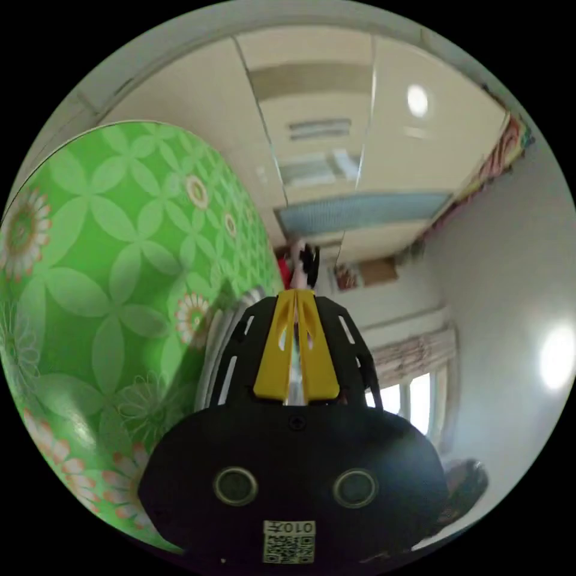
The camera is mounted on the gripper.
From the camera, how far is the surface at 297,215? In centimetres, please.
108.4 cm
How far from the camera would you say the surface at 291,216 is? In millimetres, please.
1086 mm
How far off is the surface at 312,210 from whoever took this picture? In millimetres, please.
1055 mm
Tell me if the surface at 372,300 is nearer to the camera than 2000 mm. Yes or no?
no
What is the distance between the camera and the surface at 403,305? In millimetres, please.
2261 mm
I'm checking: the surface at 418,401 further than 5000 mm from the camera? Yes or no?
no
